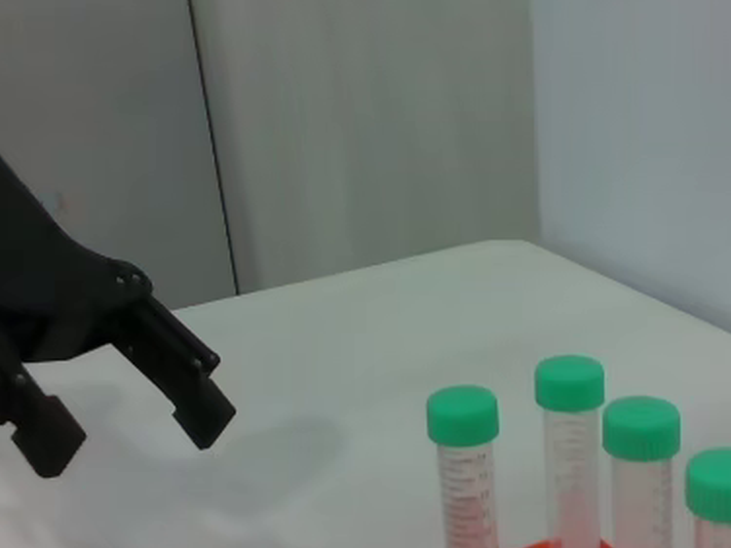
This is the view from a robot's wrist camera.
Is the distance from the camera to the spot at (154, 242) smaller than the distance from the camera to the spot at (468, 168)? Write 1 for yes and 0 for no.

0

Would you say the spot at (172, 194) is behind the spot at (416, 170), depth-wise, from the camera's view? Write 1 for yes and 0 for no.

1

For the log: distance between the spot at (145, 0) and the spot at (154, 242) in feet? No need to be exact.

~1ft.

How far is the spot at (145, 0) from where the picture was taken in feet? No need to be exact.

~5ft.

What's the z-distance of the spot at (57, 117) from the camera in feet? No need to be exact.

~5ft.

